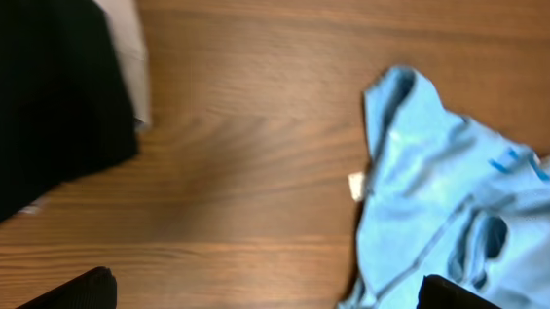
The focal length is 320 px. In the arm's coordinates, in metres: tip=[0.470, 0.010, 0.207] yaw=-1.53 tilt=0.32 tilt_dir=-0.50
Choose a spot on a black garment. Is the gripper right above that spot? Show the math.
Black garment: at (47, 130)
Going straight down, the gripper lands at: (230, 169)
Offset right in the picture ≈ -0.099 m
Offset up in the picture ≈ 0.042 m
Picture right, in the arm's axes = (cos(yaw), sin(yaw)) = (cos(-1.53), sin(-1.53)) = (0.041, -0.999)
Picture up, in the arm's axes = (-sin(yaw), cos(yaw)) = (0.999, 0.041)
Move = offset right * picture right + offset up * picture up = -0.099 * (0.041, -0.999) + 0.042 * (0.999, 0.041) = (0.038, 0.101) m
New position = tip + move = (0.470, 0.010) + (0.038, 0.101) = (0.508, 0.111) m
Distance to move = sqrt(0.038^2 + 0.101^2) = 0.108 m
Lined up (within 0.02 m)? 0.108 >= 0.02, so no
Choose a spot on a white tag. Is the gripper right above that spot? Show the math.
White tag: at (356, 177)
Going straight down, the gripper lands at: (230, 169)
Offset right in the picture ≈ 0.128 m
Offset up in the picture ≈ -0.009 m
Picture right, in the arm's axes = (cos(yaw), sin(yaw)) = (cos(-1.53), sin(-1.53)) = (0.041, -0.999)
Picture up, in the arm's axes = (-sin(yaw), cos(yaw)) = (0.999, 0.041)
Move = offset right * picture right + offset up * picture up = 0.128 * (0.041, -0.999) + (-0.009) * (0.999, 0.041) = (-0.004, -0.128) m
New position = tip + move = (0.470, 0.010) + (-0.004, -0.128) = (0.466, -0.118) m
Distance to move = sqrt((-0.004)^2 + (-0.128)^2) = 0.128 m
Lined up (within 0.02 m)? 0.128 >= 0.02, so no
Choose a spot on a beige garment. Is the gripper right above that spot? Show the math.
Beige garment: at (139, 82)
Going straight down, the gripper lands at: (230, 169)
Offset right in the picture ≈ -0.063 m
Offset up in the picture ≈ 0.072 m
Picture right, in the arm's axes = (cos(yaw), sin(yaw)) = (cos(-1.53), sin(-1.53)) = (0.041, -0.999)
Picture up, in the arm's axes = (-sin(yaw), cos(yaw)) = (0.999, 0.041)
Move = offset right * picture right + offset up * picture up = -0.063 * (0.041, -0.999) + 0.072 * (0.999, 0.041) = (0.069, 0.066) m
New position = tip + move = (0.470, 0.010) + (0.069, 0.066) = (0.539, 0.076) m
Distance to move = sqrt(0.069^2 + 0.066^2) = 0.095 m
Lined up (within 0.02 m)? 0.095 >= 0.02, so no
